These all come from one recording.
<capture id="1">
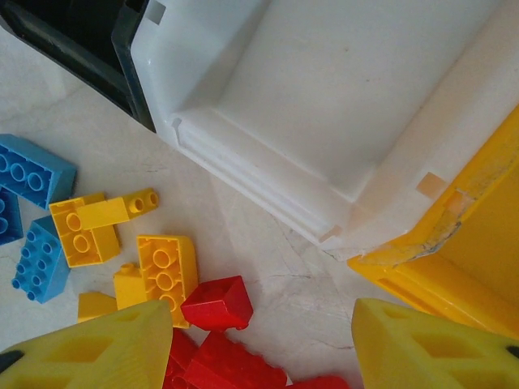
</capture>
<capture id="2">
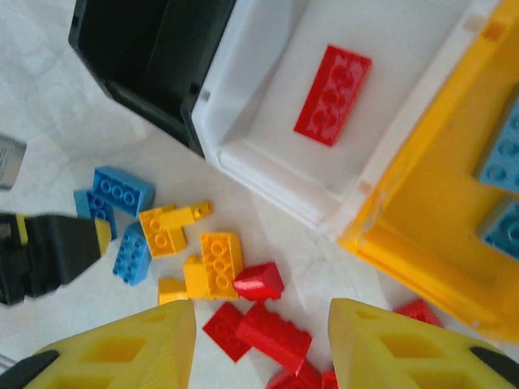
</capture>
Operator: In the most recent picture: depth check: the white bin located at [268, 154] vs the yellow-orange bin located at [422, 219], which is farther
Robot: the white bin
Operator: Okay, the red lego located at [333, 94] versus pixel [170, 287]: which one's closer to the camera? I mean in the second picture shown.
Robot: the red lego located at [333, 94]
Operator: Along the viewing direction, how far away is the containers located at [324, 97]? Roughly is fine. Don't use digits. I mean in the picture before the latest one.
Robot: eighteen centimetres
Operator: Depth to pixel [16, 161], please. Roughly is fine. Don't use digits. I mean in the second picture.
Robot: twenty-six centimetres
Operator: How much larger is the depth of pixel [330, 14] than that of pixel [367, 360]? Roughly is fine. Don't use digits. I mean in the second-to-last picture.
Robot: nine centimetres
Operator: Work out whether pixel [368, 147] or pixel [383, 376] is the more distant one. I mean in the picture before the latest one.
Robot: pixel [368, 147]
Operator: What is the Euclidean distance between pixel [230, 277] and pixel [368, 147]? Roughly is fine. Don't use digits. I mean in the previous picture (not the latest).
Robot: twelve centimetres
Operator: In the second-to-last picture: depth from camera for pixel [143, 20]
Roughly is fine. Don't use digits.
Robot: twelve centimetres
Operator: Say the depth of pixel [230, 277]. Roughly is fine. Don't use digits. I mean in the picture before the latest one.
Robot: twenty-two centimetres
